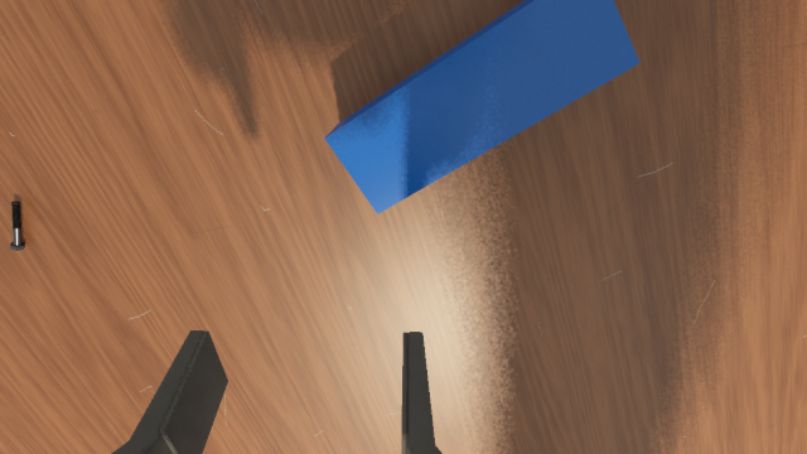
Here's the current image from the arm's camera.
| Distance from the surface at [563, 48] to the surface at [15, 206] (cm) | 22.0 |
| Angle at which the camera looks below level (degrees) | 66 |
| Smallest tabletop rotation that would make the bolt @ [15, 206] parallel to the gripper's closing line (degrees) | 72 |
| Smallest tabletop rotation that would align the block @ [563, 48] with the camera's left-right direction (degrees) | 33 |
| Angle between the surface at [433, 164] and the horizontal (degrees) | 0 |
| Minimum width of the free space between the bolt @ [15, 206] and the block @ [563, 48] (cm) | 14.2 |
